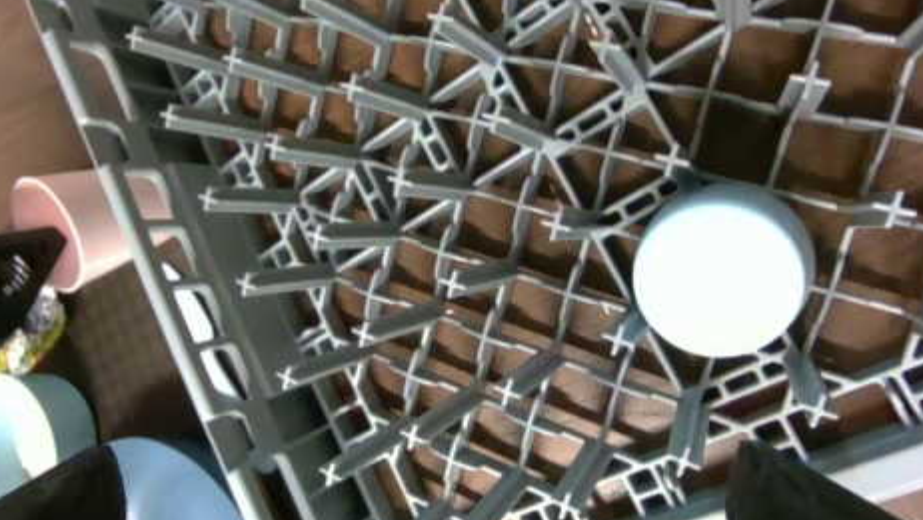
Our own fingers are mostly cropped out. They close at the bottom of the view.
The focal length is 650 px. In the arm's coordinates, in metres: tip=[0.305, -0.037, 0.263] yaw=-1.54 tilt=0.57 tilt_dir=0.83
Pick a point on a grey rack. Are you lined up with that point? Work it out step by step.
Grey rack: pixel (360, 133)
Going straight down, the gripper lands at: (626, 331)
Gap right in the picture ≈ -0.167 m
Gap up in the picture ≈ 0.099 m
Picture right, in the arm's axes = (cos(yaw), sin(yaw)) = (cos(-1.54), sin(-1.54)) = (0.031, -1.000)
Picture up, in the arm's axes = (-sin(yaw), cos(yaw)) = (1.000, 0.031)
Move = gap right · picture right + gap up · picture up = -0.167 · (0.031, -1.000) + 0.099 · (1.000, 0.031) = (0.094, 0.170) m
Target = tip + move = (0.305, -0.037) + (0.094, 0.170) = (0.399, 0.133) m
Length of the move = √(0.094² + 0.170²) = 0.194 m
Lined up (within 0.02 m)? 0.194 ≥ 0.02, so no
